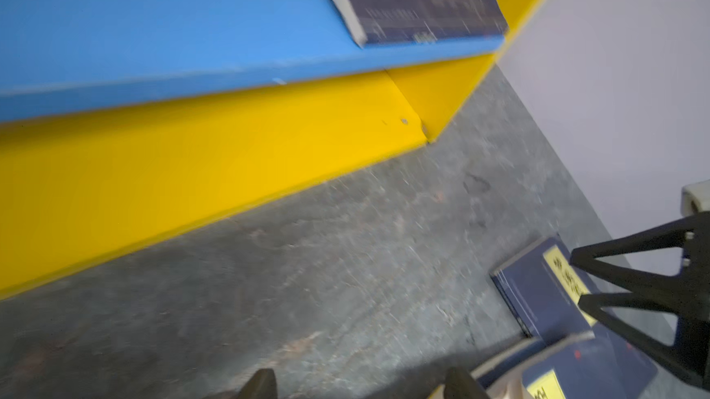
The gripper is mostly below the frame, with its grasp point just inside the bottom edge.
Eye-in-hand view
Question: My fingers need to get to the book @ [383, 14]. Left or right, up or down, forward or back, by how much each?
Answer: Go 0.8in to the right, 5.0in up and 6.8in forward.

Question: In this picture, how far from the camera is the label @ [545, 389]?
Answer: Around 10.0in.

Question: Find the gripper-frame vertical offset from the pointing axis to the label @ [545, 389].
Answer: The up/down move of the end effector in its own frame that lines it up with the label @ [545, 389] is 5.9in down.

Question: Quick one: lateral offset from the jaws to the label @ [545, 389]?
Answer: 6.9in to the right, roughly.

